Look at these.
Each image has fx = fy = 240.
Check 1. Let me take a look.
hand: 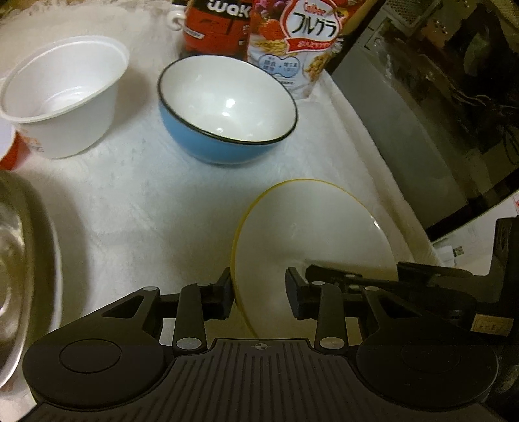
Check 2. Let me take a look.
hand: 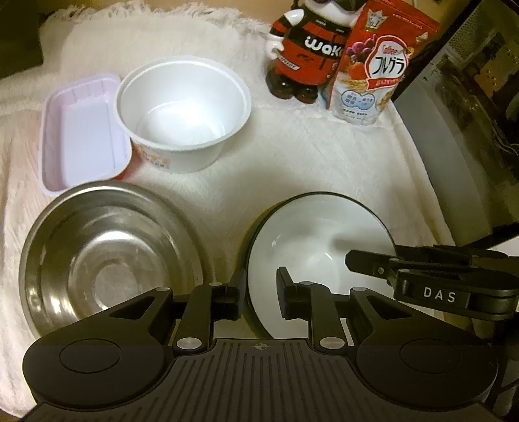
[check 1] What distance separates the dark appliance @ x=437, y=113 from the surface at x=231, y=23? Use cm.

~30.0 centimetres.

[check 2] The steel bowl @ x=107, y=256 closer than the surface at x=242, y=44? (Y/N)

Y.

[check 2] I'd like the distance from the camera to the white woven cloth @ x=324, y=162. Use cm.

~34.7 centimetres.

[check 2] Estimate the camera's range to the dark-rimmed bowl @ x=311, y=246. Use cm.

~20.2 centimetres.

